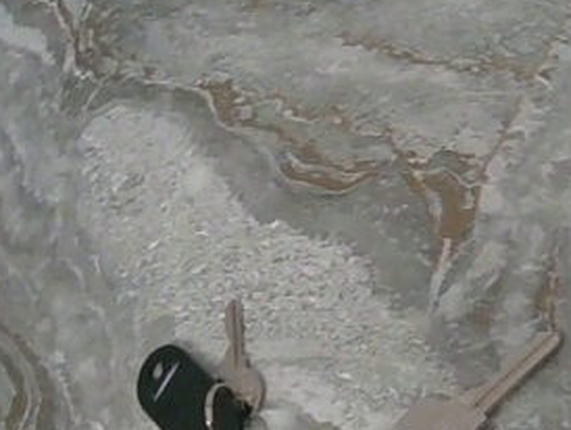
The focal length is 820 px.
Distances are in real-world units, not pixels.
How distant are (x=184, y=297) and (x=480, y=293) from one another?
0.10m

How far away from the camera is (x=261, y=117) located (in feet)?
0.94

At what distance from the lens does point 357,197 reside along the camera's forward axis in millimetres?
252

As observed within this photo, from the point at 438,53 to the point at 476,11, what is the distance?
1.9 cm

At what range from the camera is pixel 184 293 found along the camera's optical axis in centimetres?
26.8

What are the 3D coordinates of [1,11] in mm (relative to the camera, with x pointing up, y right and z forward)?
(93, -129, 392)

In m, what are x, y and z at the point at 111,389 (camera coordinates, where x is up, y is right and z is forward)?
(-0.056, -0.055, 0.265)

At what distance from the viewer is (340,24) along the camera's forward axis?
0.29 m

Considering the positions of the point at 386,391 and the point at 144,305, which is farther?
the point at 144,305

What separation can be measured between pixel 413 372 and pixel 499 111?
3.25 inches

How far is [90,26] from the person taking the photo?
1.165 ft

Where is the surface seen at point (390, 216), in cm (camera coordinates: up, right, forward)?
(0.0, 3.2, 24.3)

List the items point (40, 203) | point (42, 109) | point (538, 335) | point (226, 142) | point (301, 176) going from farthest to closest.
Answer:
point (42, 109) → point (40, 203) → point (226, 142) → point (301, 176) → point (538, 335)

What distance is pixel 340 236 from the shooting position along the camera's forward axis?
24.8 centimetres

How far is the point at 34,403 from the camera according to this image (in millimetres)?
278

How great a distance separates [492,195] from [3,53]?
0.799 feet

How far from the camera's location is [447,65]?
25.7 cm

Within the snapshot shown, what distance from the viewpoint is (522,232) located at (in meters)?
0.22

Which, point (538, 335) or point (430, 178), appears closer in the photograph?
point (538, 335)

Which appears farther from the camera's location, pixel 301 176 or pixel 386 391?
pixel 301 176

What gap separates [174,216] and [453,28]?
0.11 m

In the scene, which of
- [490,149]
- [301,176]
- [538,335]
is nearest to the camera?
[538,335]

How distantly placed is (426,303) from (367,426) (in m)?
0.04
